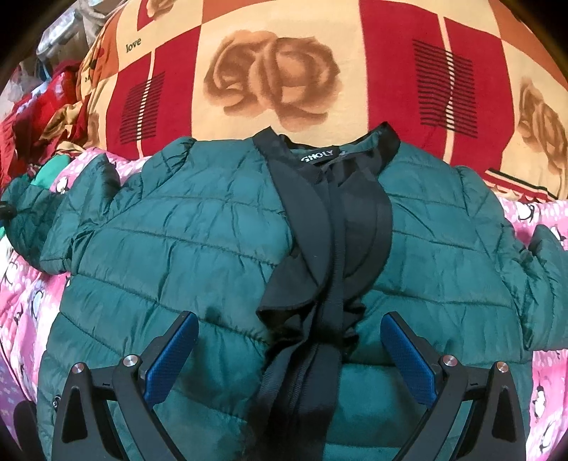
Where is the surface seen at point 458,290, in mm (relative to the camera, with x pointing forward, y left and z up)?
(127, -131, -30)

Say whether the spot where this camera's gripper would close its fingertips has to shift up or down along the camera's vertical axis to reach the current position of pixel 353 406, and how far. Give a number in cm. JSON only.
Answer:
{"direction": "down", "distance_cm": 4.5}

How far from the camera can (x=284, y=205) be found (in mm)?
175

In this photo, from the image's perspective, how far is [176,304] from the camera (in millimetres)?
127

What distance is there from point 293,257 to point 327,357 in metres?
0.068

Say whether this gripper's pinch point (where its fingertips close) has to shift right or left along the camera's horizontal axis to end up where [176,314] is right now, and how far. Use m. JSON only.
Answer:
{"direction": "left", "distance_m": 0.070}

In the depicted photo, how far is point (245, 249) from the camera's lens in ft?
0.496

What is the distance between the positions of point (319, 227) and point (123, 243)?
165mm

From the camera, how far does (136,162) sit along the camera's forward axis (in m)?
0.293

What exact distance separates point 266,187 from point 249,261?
79mm

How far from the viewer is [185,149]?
23.4 centimetres

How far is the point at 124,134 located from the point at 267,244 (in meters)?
0.428

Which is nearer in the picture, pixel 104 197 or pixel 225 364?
pixel 225 364

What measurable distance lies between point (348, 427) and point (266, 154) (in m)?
0.250

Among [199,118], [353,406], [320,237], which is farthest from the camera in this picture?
[199,118]

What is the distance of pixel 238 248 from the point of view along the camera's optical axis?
0.497ft

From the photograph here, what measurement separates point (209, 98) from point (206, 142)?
0.090 m

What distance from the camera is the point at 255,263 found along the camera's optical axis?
0.476 feet

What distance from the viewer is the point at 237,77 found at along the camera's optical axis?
23.8 cm

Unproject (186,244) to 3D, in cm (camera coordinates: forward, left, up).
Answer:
(15.2, 7.5, 0.5)

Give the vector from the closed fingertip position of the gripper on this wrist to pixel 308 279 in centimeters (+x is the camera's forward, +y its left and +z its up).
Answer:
(0.3, -1.2, 1.9)

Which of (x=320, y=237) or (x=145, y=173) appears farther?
(x=145, y=173)

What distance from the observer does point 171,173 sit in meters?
0.217

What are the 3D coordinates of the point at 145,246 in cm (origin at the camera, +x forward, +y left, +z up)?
(15.1, 11.4, 0.4)

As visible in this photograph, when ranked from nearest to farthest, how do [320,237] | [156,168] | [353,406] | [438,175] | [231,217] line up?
[353,406], [320,237], [231,217], [438,175], [156,168]

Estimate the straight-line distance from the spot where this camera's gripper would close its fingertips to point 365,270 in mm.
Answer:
58

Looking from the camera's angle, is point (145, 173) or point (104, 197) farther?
point (145, 173)
